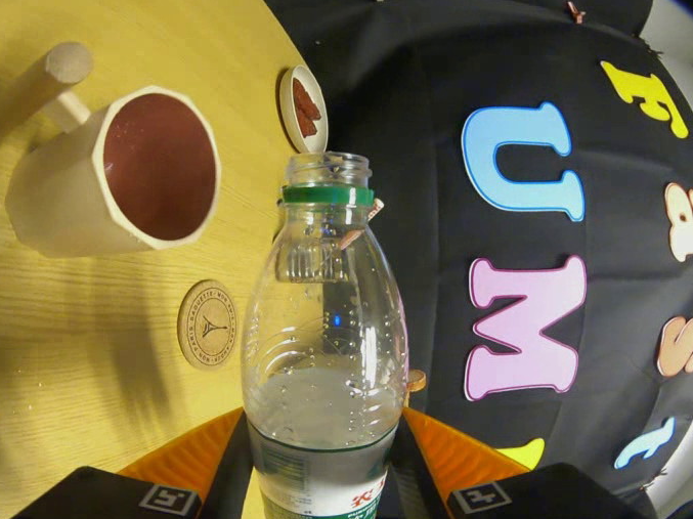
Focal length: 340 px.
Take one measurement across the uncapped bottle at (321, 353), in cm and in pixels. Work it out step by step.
Physical size: about 5.5 cm
Edges: (242, 355), (407, 351)
Apparent size = sqrt((407 - 242)^2 + (355 - 351)^2) = 165 px
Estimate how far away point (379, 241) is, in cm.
70.8
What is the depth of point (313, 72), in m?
0.79
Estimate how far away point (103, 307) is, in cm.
18.9
